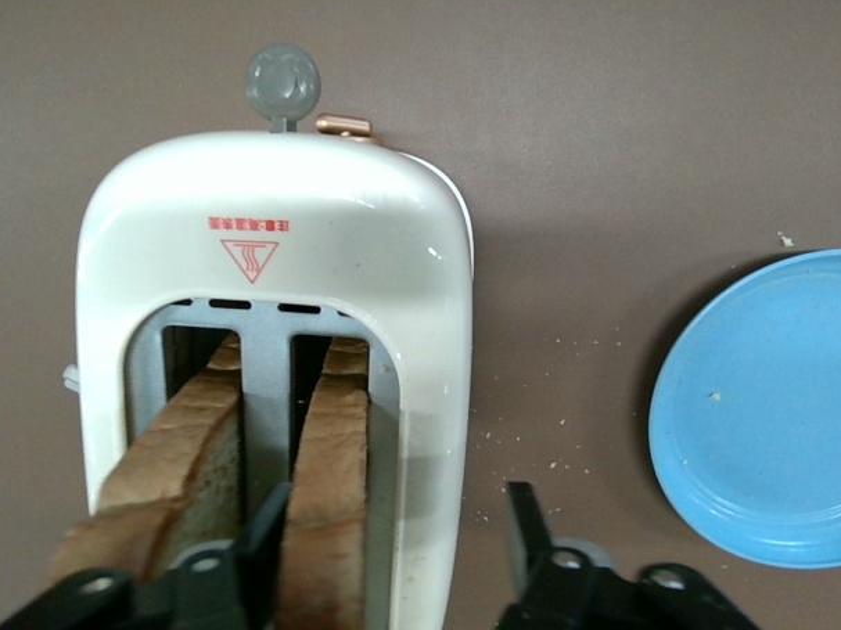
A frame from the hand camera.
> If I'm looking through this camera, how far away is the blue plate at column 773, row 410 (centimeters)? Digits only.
32.7
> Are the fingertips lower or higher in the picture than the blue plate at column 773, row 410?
lower
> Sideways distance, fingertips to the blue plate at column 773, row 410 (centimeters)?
right by 21.7
